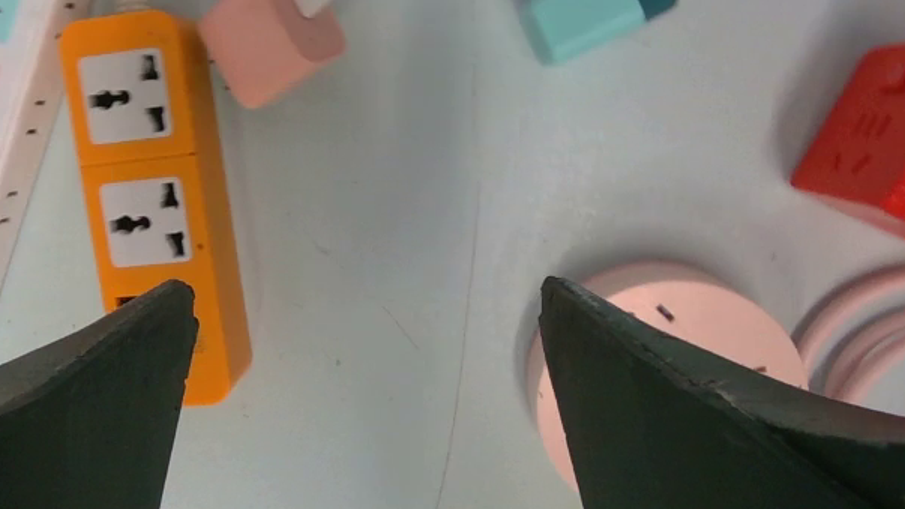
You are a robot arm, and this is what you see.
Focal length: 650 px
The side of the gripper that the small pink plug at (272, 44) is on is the left.
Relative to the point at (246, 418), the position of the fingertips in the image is higher.
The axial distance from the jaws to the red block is 6 centimeters.
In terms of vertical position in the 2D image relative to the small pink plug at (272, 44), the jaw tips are further down.
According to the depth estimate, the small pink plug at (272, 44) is 23 centimeters from the camera.
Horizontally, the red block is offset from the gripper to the right.
